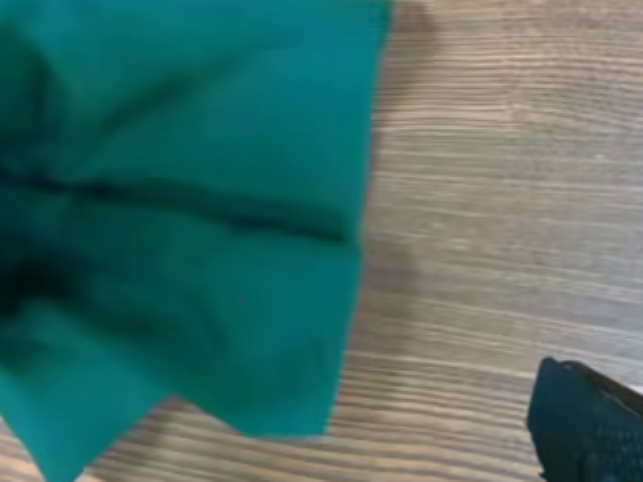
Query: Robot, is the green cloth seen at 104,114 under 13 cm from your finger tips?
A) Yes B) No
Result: B
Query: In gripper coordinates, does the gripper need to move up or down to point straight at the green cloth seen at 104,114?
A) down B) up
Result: A
